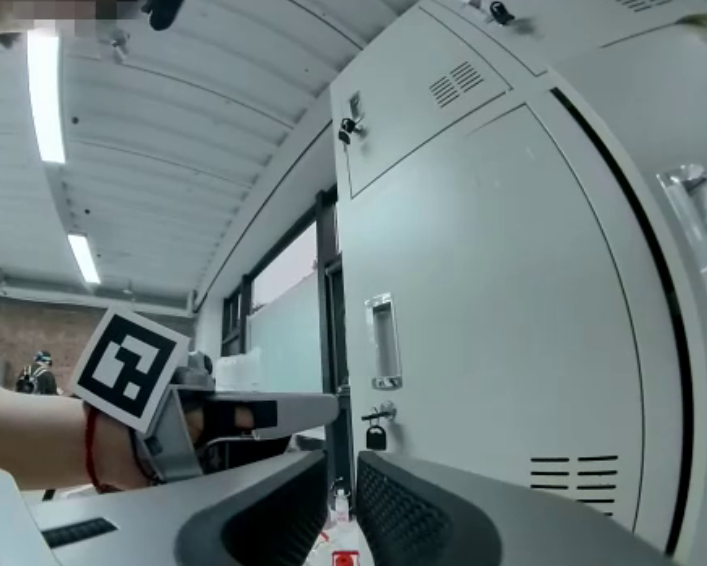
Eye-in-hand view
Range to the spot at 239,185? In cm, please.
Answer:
It's roughly 201.5 cm from the lens.
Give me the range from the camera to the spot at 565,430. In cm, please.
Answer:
Roughly 12.3 cm from the viewpoint.
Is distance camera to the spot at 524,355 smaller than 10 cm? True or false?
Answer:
False
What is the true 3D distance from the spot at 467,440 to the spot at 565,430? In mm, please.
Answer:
Around 81 mm, point to point.
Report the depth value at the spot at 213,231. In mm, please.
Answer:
About 2473 mm.
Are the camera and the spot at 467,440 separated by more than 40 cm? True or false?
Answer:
False
